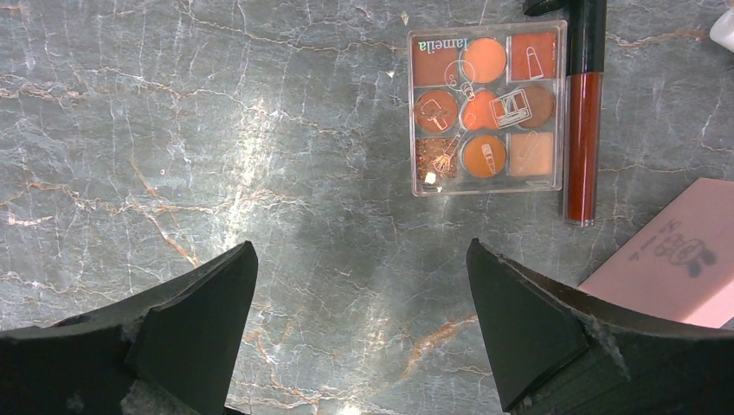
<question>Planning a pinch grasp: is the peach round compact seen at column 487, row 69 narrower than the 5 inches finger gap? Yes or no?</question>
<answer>Yes.</answer>
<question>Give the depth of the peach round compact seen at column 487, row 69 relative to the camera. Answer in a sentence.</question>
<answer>Seen from the camera, the peach round compact seen at column 487, row 69 lies at a depth of 6.3 inches.</answer>
